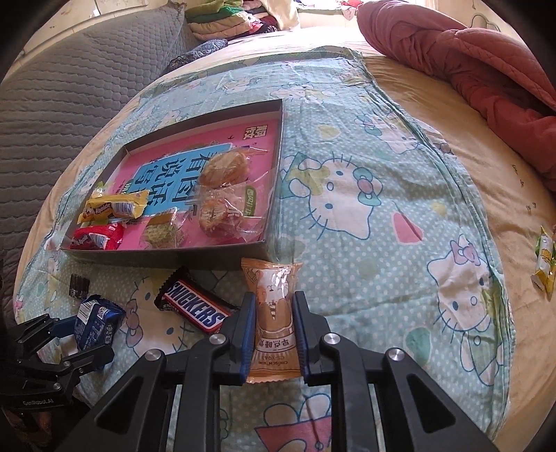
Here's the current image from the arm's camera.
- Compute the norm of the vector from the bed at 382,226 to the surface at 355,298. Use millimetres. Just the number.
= 69
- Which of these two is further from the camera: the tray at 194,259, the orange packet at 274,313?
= tray
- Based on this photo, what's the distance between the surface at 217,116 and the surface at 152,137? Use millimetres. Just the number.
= 129
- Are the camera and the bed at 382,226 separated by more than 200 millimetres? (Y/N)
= N
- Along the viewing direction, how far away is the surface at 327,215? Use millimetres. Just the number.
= 175
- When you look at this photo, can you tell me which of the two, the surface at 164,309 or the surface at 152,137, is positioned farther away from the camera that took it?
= surface at 152,137
